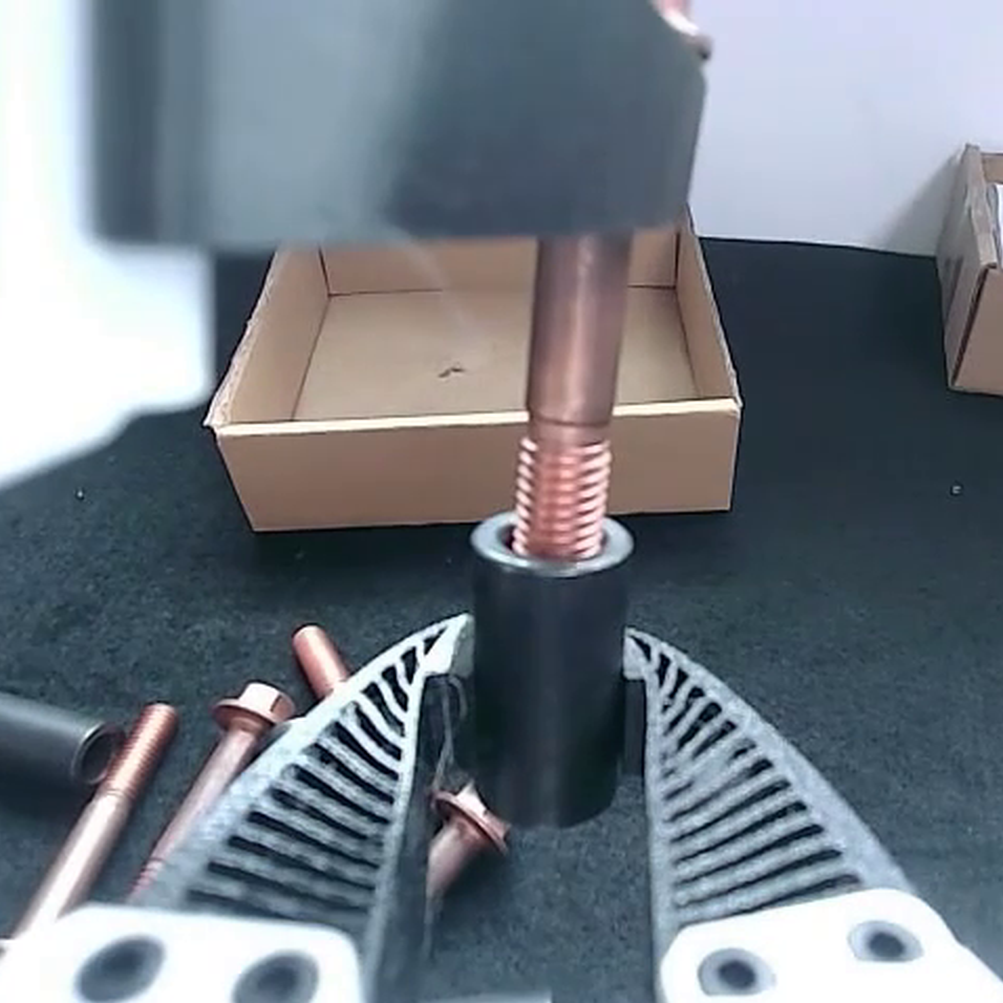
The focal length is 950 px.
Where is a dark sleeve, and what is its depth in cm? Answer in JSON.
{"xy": [30, 735], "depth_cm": 23.5}
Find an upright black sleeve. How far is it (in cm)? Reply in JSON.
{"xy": [550, 703], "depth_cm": 11.7}
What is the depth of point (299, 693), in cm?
26.6
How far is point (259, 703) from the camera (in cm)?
24.0
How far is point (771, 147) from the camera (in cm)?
43.5
